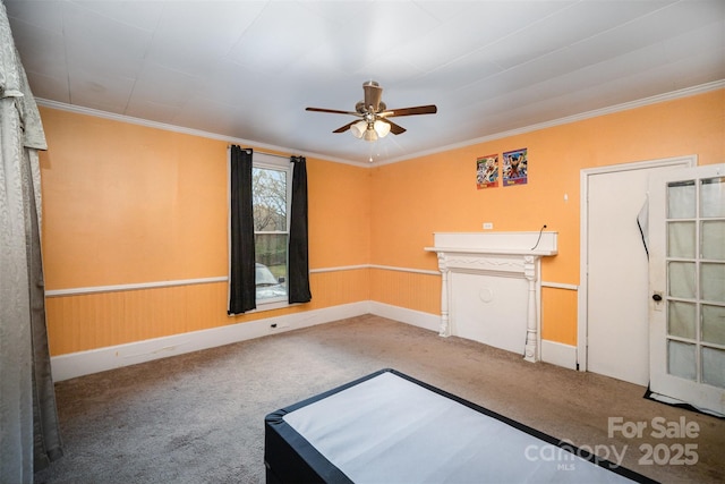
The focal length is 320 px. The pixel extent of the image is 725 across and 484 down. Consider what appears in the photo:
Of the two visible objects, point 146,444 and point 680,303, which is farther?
point 680,303

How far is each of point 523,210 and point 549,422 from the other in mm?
2275

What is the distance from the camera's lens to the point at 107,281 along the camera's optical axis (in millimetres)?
3332

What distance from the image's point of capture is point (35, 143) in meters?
2.12

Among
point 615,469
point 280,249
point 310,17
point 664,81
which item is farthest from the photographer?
point 280,249

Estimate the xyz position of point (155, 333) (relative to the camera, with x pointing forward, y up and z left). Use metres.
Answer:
(3.60, -1.05, 2.36)

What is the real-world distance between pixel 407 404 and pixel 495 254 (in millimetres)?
2657

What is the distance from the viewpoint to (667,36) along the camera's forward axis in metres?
2.00

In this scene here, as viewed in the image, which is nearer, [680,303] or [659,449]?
[659,449]

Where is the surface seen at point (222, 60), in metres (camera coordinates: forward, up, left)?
(2.28, 1.31, 1.01)

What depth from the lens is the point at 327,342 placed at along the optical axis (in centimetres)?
412

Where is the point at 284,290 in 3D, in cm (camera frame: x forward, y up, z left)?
(473, -73, 116)

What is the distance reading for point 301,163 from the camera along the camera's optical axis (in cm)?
469

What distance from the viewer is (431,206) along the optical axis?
4750mm

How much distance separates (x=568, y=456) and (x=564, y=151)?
3.10 meters

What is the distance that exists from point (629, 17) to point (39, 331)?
4.09 m

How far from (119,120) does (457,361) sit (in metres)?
4.50

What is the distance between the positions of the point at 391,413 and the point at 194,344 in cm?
310

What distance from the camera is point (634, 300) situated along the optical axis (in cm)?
302

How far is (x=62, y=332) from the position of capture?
3.09 metres

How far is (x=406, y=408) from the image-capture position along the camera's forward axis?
172 cm

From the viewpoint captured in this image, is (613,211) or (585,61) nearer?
(585,61)

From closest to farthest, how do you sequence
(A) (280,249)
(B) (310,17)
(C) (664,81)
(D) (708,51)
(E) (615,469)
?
(E) (615,469)
(B) (310,17)
(D) (708,51)
(C) (664,81)
(A) (280,249)
